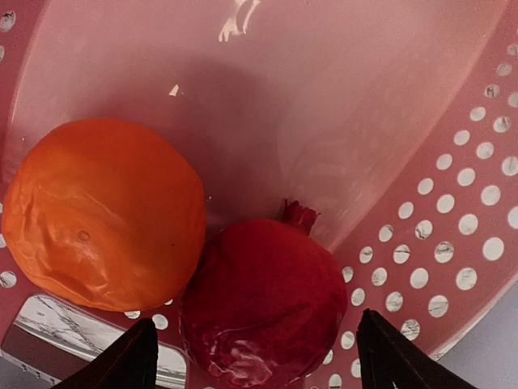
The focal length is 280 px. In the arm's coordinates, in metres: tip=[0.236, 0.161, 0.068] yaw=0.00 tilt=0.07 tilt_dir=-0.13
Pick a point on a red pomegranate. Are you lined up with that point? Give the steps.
Red pomegranate: at (263, 304)
Where the gripper would land: (255, 334)
Gap right in the picture ≈ 0.003 m
Gap up in the picture ≈ 0.018 m
Picture right, in the arm's axes = (cos(yaw), sin(yaw)) = (cos(0.00), sin(0.00)) = (1.000, 0.000)
Picture up, in the arm's axes = (-sin(yaw), cos(yaw)) = (0.000, 1.000)
Move = gap right × picture right + gap up × picture up = 0.003 × (1.000, 0.000) + 0.018 × (0.000, 1.000) = (0.003, 0.018) m
Goal = tip + move = (0.236, 0.161) + (0.003, 0.018) = (0.239, 0.179) m
Length of the move = √(0.003² + 0.018²) = 0.018 m
Lined up (within 0.02 m)? 0.018 < 0.02, so yes
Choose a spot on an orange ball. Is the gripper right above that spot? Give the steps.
Orange ball: at (101, 211)
Where the gripper would land: (255, 334)
Gap right in the picture ≈ -0.040 m
Gap up in the picture ≈ 0.055 m
Picture right, in the arm's axes = (cos(yaw), sin(yaw)) = (cos(0.00), sin(0.00)) = (1.000, 0.000)
Picture up, in the arm's axes = (-sin(yaw), cos(yaw)) = (0.000, 1.000)
Move = gap right × picture right + gap up × picture up = -0.040 × (1.000, 0.000) + 0.055 × (0.000, 1.000) = (-0.040, 0.055) m
Goal = tip + move = (0.236, 0.161) + (-0.040, 0.055) = (0.196, 0.216) m
Length of the move = √((-0.040)² + 0.055²) = 0.068 m
Lined up (within 0.02 m)? 0.068 ≥ 0.02, so no
